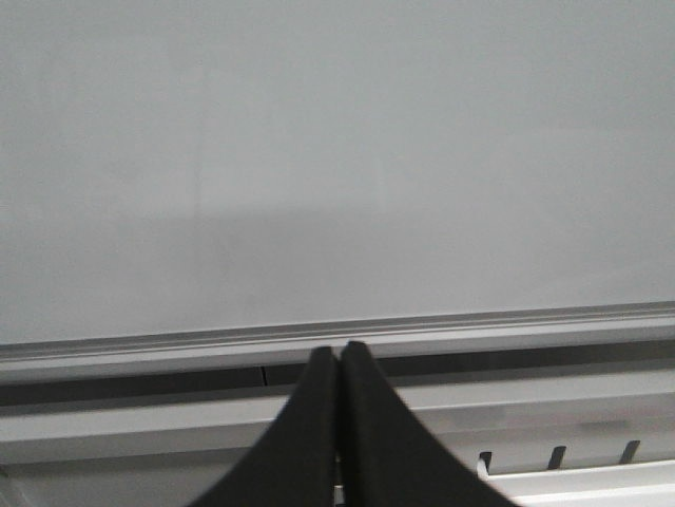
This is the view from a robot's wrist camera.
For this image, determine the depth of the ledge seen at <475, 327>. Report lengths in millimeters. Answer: It's 246 millimeters away.
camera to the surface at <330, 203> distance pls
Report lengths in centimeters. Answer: Roughly 20 centimeters from the viewpoint.
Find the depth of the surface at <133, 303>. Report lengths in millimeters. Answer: The surface at <133, 303> sits about 216 millimeters away.
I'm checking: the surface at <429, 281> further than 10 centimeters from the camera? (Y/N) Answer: Y
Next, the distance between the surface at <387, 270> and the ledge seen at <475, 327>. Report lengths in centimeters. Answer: Roughly 6 centimeters.
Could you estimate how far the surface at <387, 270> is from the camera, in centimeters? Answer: Its depth is about 23 centimeters.
